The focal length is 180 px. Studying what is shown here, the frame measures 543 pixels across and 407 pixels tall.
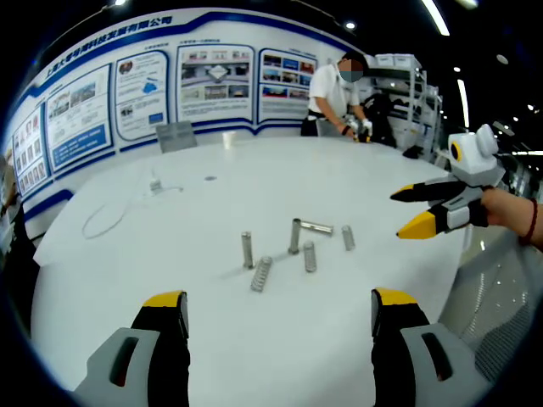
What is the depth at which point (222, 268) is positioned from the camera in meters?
0.235

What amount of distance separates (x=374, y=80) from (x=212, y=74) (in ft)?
10.145

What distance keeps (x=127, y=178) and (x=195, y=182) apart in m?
0.383

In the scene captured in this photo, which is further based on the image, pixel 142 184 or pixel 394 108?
pixel 394 108

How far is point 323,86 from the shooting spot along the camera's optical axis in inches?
48.27

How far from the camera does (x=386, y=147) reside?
54.47 inches

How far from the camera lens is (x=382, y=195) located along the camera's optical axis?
45.7cm

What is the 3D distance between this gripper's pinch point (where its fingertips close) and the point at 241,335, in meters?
0.094

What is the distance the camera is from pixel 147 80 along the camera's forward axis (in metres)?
1.224

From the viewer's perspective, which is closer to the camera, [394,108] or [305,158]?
[305,158]

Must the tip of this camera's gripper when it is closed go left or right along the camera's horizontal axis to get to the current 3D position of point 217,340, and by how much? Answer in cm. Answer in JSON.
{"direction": "left", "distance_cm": 6.5}

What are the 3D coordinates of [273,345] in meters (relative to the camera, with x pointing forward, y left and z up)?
(0.145, 0.003, -0.141)

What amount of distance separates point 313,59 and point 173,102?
2.097 m

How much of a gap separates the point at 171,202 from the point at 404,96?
405.5 centimetres

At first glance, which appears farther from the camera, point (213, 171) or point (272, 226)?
point (213, 171)

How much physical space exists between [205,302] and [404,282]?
0.912ft

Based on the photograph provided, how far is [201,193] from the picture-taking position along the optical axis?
43.0 centimetres

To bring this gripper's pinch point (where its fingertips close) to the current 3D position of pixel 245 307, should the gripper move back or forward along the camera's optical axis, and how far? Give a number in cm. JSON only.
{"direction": "forward", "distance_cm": 7.0}

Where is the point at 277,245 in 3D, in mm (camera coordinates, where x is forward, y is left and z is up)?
(282, -3, -59)

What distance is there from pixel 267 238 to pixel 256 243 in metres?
0.022

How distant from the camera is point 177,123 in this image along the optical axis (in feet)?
5.120

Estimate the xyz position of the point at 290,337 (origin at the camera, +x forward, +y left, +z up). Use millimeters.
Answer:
(153, -15, -136)

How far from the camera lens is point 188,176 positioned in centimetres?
53.3

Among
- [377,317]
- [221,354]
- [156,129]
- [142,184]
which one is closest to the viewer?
[377,317]

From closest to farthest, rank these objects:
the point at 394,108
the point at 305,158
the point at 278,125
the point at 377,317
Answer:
the point at 377,317
the point at 305,158
the point at 394,108
the point at 278,125

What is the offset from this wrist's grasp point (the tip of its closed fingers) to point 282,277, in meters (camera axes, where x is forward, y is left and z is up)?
(0.111, -0.005, -0.034)

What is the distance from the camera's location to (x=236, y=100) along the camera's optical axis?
1.918 meters
